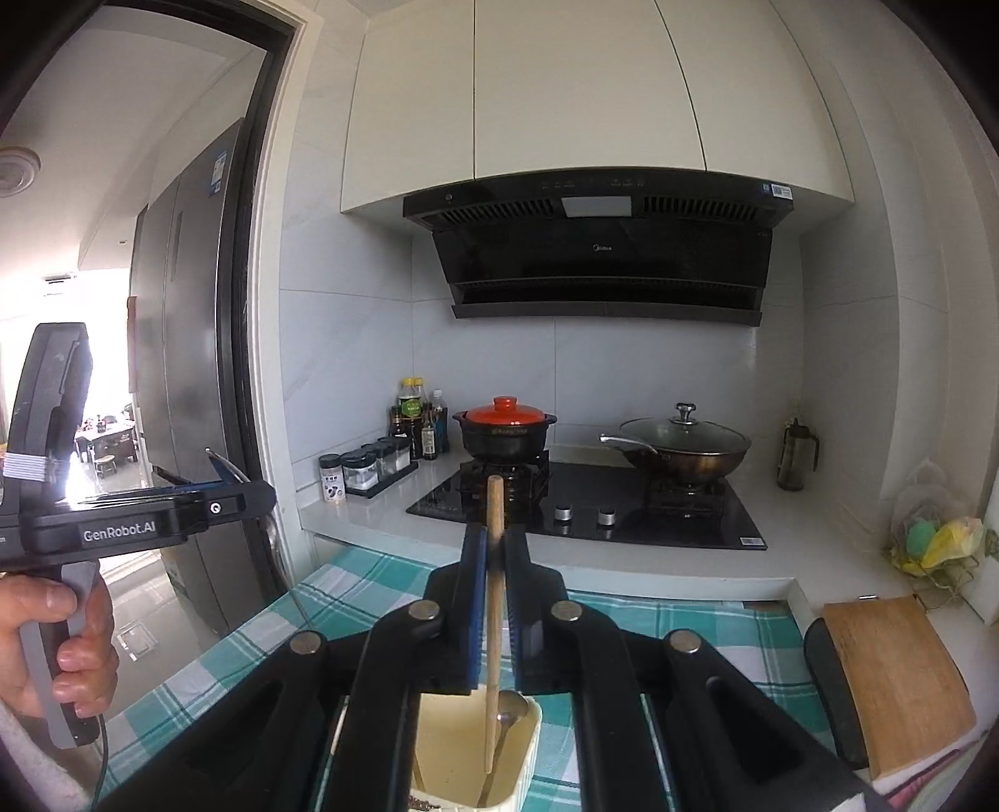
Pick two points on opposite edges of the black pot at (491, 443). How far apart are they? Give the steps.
True size ≈ 19.8 cm
Opposite edges: (462, 437), (545, 439)
Apparent size = √((545 - 462)² + (439 - 437)²) = 83 px
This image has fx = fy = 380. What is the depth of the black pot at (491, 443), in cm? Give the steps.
Distance = focal length · true size / apparent size = 380 · 19.8 / 83 = 90.7 cm
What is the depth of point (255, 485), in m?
0.173
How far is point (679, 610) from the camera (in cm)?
52.3
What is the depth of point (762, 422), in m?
0.934
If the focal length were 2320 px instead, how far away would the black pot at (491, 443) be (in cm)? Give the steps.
Distance = focal length · true size / apparent size = 2320 · 19.8 / 83 = 553.4 cm
